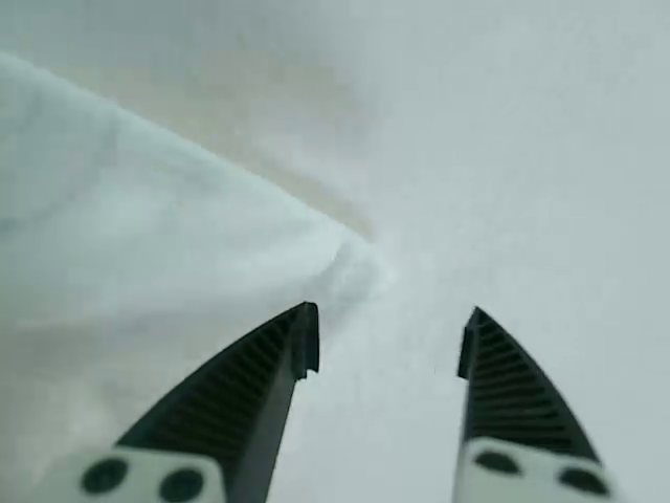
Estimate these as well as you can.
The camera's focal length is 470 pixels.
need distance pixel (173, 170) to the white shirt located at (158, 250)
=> 1.3 in.
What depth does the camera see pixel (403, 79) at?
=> 6.5 in.
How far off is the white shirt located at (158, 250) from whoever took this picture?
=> 7.1 in.
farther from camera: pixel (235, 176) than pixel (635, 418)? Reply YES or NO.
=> NO.
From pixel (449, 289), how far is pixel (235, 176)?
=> 3.7 in.
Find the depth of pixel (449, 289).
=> 7.5 in.
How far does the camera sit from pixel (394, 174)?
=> 6.9 in.
